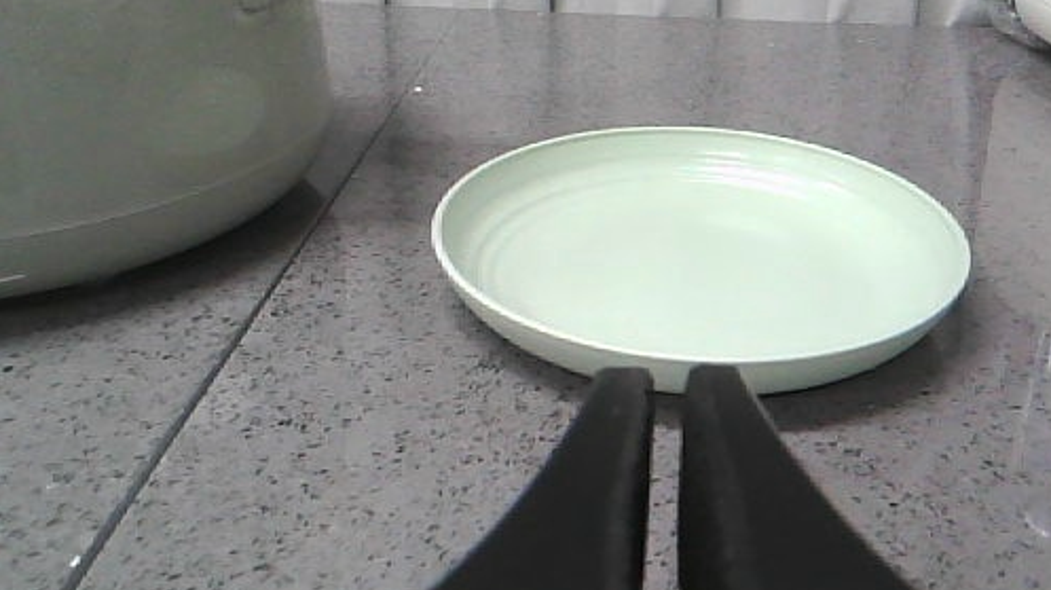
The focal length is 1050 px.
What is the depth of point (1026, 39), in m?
0.768
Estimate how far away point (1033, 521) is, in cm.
29.1
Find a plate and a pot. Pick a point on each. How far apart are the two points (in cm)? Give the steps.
Plate: at (660, 248), depth ≈ 41.9 cm
Pot: at (161, 79), depth ≈ 35.1 cm
Difference across the image ≈ 17.5 cm
Depth difference = 41.9 - 35.1 = 6.8 cm
Total distance = sqrt(difference across the image^2 + depth difference^2) = sqrt(17.5^2 + 6.8^2) = 18.8 cm
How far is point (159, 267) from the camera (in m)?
0.401
